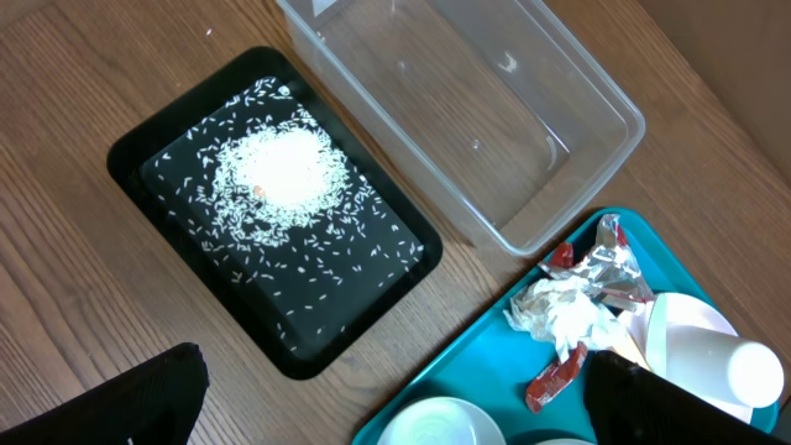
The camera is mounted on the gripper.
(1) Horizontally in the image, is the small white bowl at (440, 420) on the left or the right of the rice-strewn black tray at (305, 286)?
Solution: right
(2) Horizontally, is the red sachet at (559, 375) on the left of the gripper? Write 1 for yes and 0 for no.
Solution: 0
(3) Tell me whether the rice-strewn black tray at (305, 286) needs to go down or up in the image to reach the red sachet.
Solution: down
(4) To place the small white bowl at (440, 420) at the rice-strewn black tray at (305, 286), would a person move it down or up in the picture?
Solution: up
